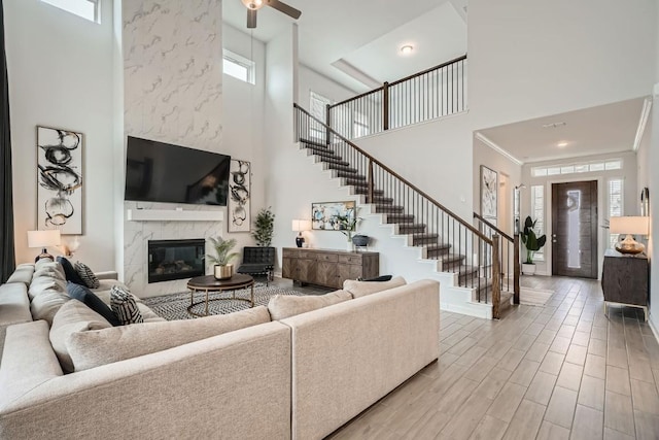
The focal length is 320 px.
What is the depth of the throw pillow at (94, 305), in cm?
198.5
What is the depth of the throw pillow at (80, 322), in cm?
141.7
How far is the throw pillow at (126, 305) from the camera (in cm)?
209.4
